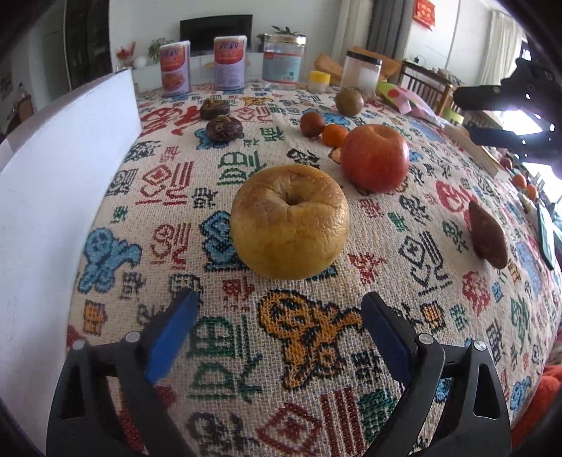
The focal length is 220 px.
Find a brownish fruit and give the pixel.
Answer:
(312, 124)

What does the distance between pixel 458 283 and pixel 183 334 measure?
0.203 meters

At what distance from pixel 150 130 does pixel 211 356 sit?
0.956ft

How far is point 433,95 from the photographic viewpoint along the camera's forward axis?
4.342 ft

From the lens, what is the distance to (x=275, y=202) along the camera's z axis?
99mm

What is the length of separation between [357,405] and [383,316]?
0.054 meters

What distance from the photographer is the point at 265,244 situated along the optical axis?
0.095m

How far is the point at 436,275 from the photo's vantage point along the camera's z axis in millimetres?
137

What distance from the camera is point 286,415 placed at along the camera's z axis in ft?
0.262

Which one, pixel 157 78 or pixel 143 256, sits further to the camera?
pixel 157 78

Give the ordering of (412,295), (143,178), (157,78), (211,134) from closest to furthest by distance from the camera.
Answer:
(412,295), (143,178), (211,134), (157,78)

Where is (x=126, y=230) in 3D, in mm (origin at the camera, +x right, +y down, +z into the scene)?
(-118, -2, 139)

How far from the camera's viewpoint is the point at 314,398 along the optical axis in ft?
0.282

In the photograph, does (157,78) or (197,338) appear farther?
(157,78)

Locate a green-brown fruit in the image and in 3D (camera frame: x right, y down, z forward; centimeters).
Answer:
(349,102), at (11.4, -20.9, 29.0)

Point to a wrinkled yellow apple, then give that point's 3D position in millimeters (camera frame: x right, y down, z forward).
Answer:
[290, 221], at (5, -5, 94)

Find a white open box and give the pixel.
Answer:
[67,169]

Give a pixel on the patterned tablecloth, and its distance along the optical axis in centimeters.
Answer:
[246,352], 10.0 centimeters

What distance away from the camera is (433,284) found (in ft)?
0.433

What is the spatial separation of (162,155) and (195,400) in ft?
0.739

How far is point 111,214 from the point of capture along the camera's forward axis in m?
0.147

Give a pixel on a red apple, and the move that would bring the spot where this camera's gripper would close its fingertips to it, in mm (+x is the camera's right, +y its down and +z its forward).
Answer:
(375,158), offset (79, -95, 25)

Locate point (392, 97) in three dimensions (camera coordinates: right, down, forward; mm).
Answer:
(273, -322, 391)
